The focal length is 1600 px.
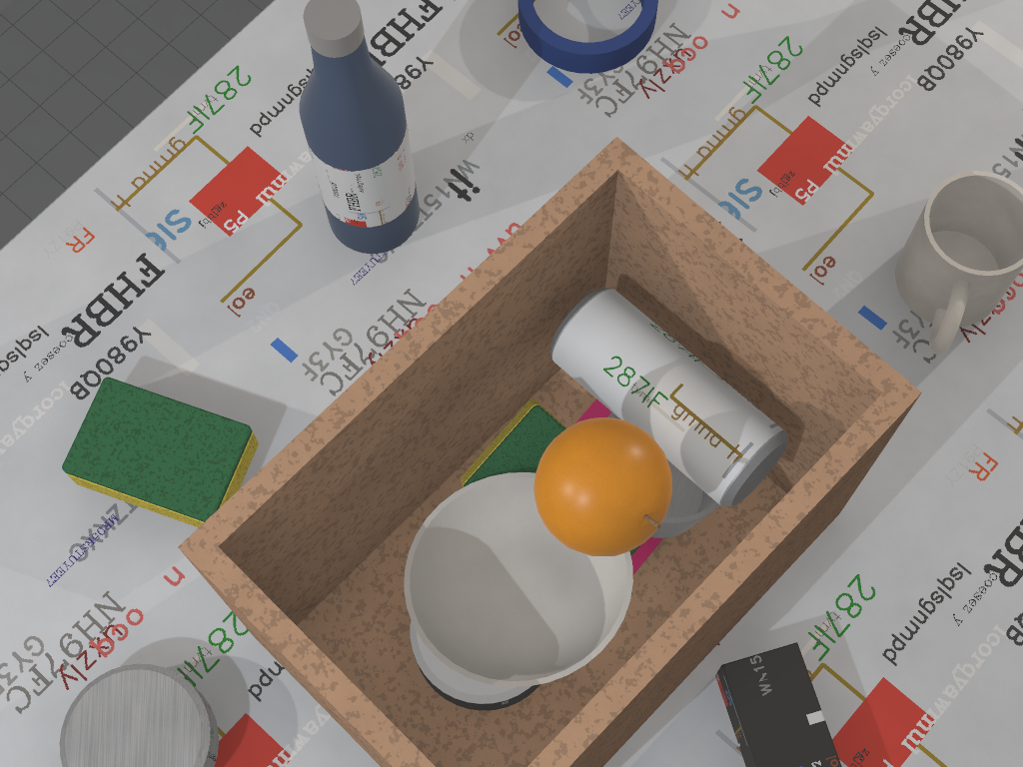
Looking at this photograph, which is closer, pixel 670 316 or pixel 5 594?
pixel 670 316

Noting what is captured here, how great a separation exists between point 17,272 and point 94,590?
22.1 cm

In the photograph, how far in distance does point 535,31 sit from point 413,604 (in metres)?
0.44

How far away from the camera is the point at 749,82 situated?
3.531 ft

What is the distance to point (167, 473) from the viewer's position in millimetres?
954

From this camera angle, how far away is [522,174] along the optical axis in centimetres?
105.5

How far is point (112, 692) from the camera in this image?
2.973ft

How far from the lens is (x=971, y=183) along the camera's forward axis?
0.97 m

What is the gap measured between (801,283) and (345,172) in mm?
305

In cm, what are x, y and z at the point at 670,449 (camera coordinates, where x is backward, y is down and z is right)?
(-85.8, 3.6, 8.6)

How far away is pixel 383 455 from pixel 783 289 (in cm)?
22.7

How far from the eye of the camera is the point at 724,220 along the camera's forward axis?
1041 millimetres

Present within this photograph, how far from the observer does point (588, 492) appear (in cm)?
75.9

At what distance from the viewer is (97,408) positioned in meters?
0.97

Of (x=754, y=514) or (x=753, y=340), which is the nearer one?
(x=753, y=340)

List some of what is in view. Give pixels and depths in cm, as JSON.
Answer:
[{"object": "bowl", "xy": [510, 588], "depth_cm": 82.9}, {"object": "can", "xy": [668, 395], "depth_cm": 85.3}]

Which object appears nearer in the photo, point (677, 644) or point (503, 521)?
point (677, 644)

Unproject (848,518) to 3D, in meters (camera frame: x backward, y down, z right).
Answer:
(-0.972, 0.082, 0.205)
